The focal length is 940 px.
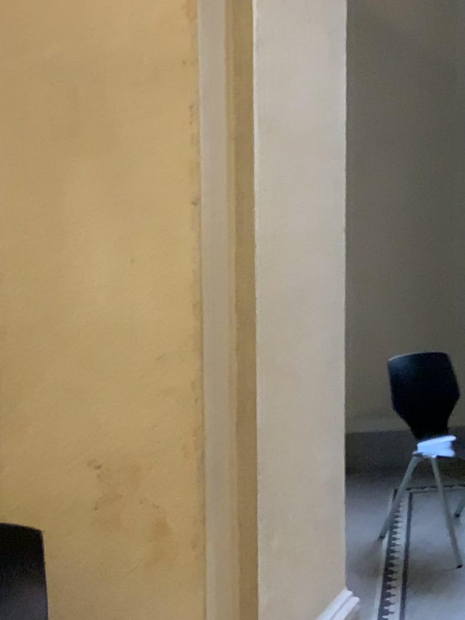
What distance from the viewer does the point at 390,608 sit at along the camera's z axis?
139 inches

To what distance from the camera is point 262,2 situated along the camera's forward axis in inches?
92.3

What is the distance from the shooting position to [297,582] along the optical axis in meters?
2.75

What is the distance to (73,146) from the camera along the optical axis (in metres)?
2.23

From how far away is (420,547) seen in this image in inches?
161

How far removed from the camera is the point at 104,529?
7.63ft

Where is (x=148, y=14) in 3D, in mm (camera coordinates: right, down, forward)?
(-194, -677, 2153)

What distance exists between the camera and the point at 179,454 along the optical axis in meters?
2.25

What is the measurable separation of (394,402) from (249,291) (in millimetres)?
2241

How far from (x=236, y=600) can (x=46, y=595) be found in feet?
1.56

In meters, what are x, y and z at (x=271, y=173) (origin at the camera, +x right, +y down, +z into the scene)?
(0.10, -0.35, 2.43)

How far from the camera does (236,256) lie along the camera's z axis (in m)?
2.34

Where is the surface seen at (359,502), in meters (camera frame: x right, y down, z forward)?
(0.64, 0.97, 4.74)

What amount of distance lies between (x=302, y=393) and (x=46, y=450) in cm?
75

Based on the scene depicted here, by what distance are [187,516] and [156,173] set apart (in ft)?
2.69

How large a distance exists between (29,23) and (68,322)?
714mm

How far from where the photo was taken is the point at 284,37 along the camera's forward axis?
8.14 ft
